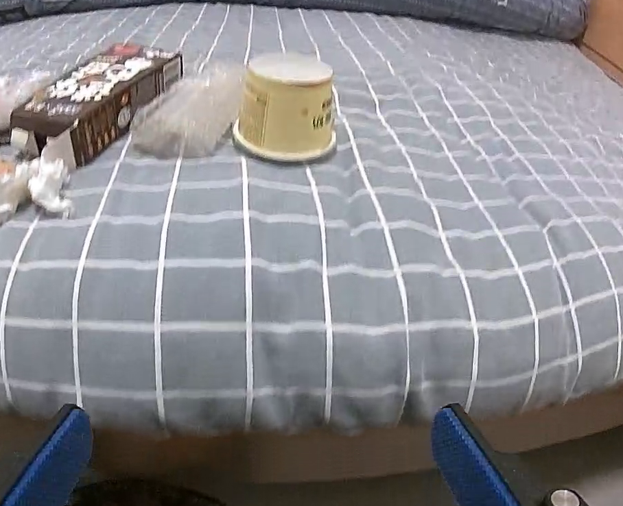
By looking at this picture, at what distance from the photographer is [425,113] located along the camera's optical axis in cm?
43.6

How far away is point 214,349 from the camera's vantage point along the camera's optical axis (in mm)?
214

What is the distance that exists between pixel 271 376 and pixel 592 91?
92.6 cm

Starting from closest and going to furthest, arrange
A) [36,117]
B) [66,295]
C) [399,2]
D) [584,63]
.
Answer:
[66,295]
[36,117]
[399,2]
[584,63]

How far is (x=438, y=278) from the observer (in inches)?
10.22

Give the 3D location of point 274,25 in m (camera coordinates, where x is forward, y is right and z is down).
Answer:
(0.687, -0.056, -0.414)

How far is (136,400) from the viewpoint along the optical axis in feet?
0.67

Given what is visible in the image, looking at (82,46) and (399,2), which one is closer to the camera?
(82,46)

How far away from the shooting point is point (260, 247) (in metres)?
0.24

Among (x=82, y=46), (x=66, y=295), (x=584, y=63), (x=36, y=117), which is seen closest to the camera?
(x=66, y=295)

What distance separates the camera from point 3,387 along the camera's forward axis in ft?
0.63

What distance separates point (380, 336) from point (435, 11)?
0.92m

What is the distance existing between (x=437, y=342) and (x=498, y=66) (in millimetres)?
673

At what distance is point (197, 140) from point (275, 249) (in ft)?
0.40

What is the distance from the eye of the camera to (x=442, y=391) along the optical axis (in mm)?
240

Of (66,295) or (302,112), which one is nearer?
(66,295)

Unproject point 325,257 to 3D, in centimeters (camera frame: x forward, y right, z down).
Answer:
(25.3, 0.8, 0.3)

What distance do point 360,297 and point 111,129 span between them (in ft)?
0.80

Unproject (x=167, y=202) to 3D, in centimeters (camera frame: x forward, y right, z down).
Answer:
(26.2, -9.2, -3.4)

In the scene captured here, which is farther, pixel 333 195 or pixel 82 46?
pixel 82 46

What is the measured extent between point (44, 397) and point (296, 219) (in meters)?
0.19

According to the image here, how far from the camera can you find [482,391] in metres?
0.24

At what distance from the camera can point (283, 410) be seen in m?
0.23
